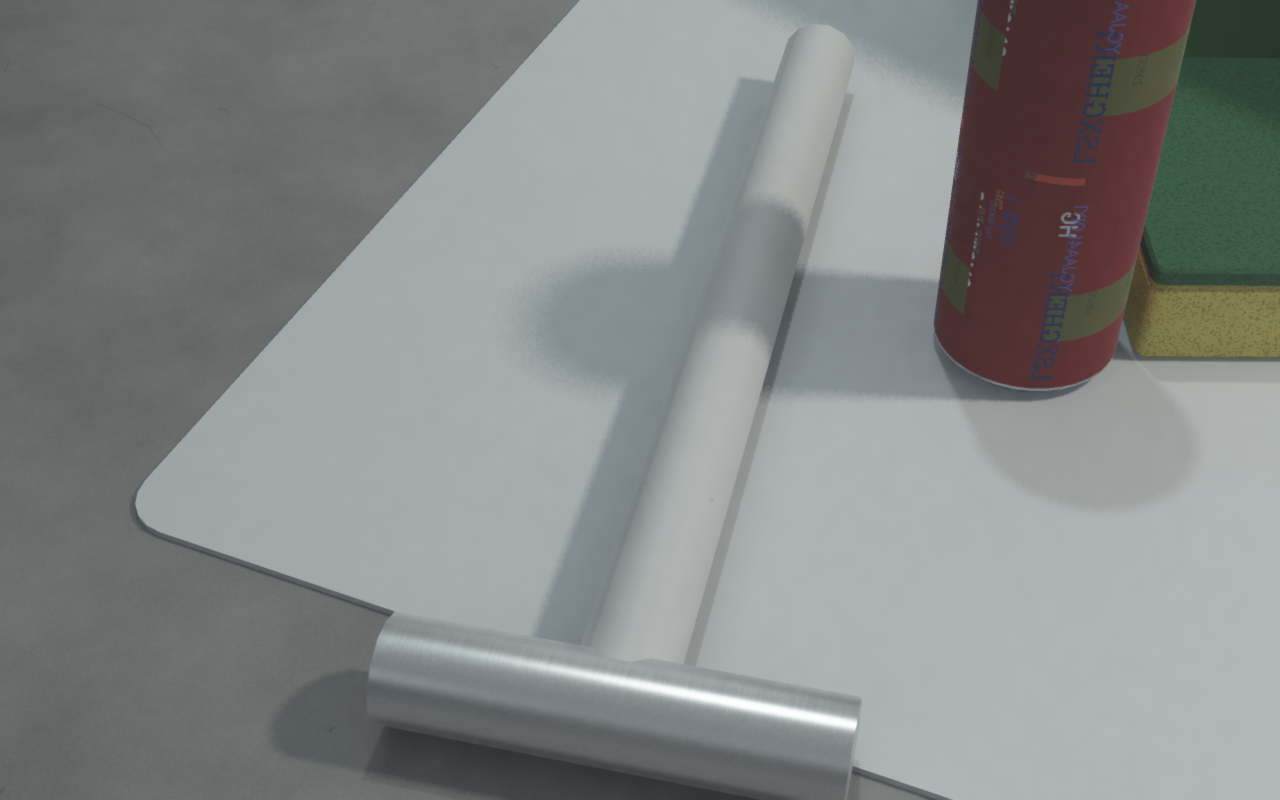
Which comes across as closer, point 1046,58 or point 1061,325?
point 1046,58

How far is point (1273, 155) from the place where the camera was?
1.745 ft

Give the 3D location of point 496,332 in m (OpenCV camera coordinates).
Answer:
(-0.043, -0.020, 0.524)

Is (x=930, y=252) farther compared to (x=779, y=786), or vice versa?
(x=930, y=252)

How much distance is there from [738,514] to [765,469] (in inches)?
0.74

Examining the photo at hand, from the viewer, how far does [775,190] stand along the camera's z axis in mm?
534

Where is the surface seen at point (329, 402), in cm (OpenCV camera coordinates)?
(-8.9, 0.1, 50.1)

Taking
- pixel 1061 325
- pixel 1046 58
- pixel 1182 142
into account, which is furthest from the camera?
pixel 1182 142

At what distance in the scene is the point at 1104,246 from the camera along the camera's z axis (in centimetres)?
46.5

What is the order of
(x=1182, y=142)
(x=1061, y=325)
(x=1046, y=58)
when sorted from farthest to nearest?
(x=1182, y=142)
(x=1061, y=325)
(x=1046, y=58)

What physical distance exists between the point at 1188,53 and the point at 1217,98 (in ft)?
0.219

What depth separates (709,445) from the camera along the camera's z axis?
1.482ft

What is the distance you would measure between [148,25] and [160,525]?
0.270 metres

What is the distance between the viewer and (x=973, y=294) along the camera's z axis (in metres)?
0.486

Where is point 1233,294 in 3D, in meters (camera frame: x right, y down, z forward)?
(0.168, -0.030, 0.495)

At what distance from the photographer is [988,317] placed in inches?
19.15

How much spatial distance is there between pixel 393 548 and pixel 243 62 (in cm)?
25.8

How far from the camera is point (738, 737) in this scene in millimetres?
384

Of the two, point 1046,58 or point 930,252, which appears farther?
point 930,252

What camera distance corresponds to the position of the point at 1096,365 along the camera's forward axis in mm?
498

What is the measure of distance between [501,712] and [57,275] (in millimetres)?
243

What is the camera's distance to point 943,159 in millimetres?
590

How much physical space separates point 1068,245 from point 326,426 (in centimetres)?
20.9
